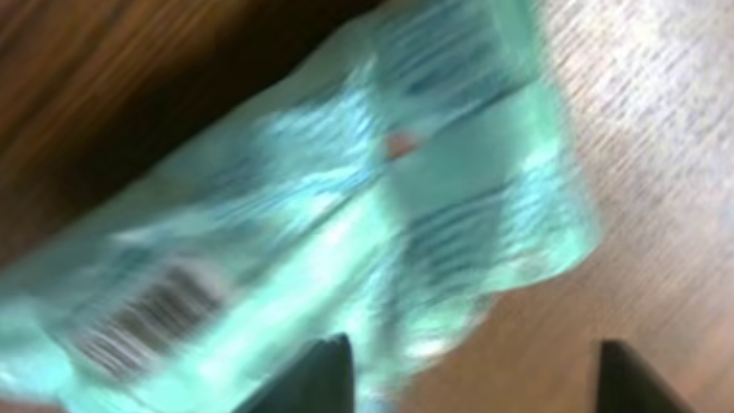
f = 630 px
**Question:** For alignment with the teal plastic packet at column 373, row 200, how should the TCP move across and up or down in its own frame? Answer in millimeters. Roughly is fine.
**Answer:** Left 17 millimetres; up 9 millimetres.

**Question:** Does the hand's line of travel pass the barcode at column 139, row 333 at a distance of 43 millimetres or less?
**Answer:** Nope.

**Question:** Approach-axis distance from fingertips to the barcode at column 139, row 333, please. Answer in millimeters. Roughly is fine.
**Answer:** 12 millimetres.

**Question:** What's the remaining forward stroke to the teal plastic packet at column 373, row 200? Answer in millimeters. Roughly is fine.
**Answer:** 38 millimetres.

